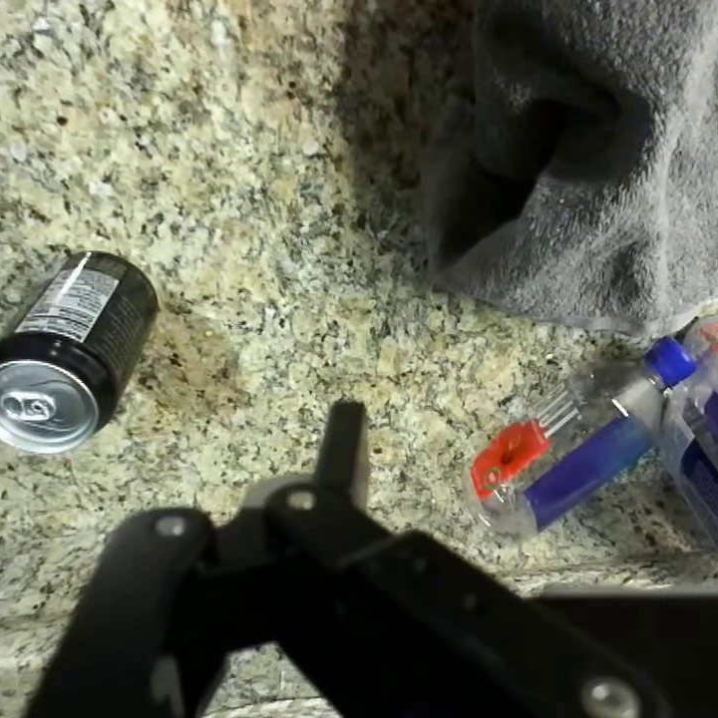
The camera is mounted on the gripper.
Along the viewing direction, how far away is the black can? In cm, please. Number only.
36.2
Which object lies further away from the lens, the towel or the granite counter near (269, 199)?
granite counter
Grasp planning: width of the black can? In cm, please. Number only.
6.1
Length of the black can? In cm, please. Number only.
12.2
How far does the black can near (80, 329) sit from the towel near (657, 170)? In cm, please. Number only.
28.4
